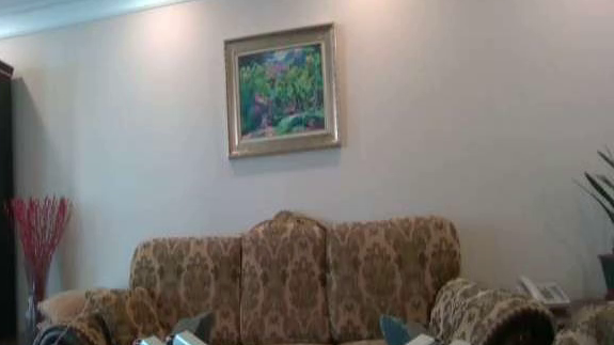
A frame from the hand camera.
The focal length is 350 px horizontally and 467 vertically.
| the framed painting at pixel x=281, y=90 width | 0.78 meters |
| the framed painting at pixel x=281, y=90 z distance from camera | 2.44 meters |
